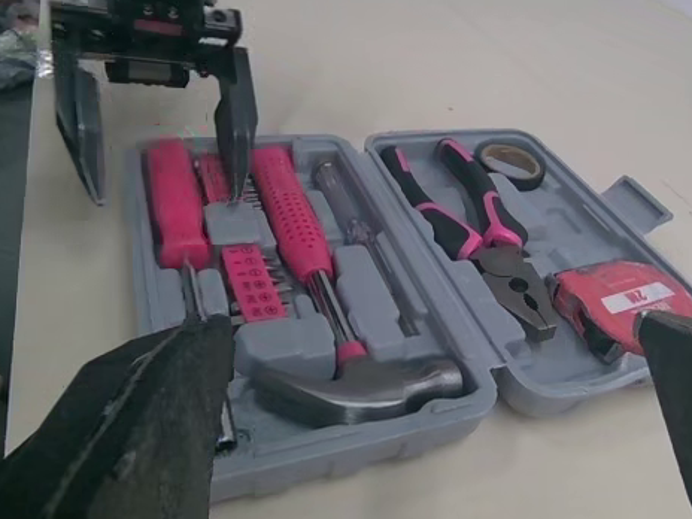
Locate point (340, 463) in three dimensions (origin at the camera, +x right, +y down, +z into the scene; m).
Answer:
(-0.002, 0.066, 0.191)

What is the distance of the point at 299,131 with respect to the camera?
1.235 ft

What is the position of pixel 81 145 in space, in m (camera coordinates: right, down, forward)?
(-0.102, -0.044, 0.236)

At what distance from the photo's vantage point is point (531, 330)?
0.24m

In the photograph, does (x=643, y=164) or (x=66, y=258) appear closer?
(x=66, y=258)

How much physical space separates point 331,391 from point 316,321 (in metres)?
0.04

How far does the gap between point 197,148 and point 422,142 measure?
13.1 centimetres

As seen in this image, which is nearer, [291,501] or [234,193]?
[291,501]

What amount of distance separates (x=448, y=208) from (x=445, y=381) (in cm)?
11.8

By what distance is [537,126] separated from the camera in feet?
1.42

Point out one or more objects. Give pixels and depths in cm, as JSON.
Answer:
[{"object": "tape measure", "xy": [624, 300], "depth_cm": 25.0}, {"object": "pliers", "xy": [504, 269], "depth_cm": 26.9}, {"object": "open tool case", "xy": [369, 437], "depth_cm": 19.1}, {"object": "hammer", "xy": [354, 381], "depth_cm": 21.0}]

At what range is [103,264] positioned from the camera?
10.42 inches

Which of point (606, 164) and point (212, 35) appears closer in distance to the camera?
point (212, 35)

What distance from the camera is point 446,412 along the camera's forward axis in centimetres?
20.2

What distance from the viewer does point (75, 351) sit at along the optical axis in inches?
8.93

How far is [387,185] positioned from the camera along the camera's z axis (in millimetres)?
312

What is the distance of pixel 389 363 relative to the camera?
22.7 cm

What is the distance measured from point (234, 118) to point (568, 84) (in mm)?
368
